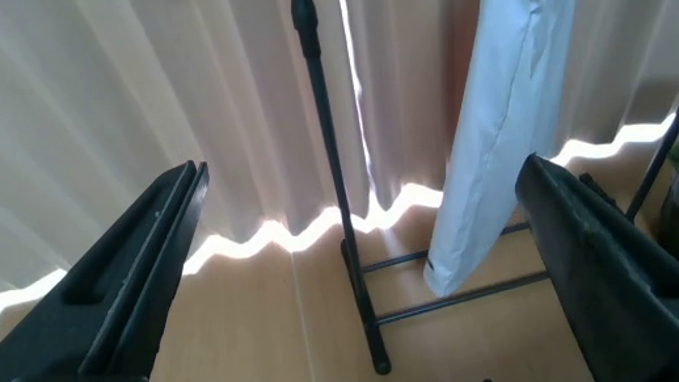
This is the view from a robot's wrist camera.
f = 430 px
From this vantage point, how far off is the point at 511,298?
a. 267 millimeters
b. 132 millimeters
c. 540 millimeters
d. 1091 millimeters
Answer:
d
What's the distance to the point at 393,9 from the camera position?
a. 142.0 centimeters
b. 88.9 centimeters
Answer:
b
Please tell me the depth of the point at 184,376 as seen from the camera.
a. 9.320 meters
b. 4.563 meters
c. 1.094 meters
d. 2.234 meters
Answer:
c
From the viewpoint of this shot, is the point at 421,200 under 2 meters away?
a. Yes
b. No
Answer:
a
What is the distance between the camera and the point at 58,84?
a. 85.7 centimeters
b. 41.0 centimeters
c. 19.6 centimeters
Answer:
a
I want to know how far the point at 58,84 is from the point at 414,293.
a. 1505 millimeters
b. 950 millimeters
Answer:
b
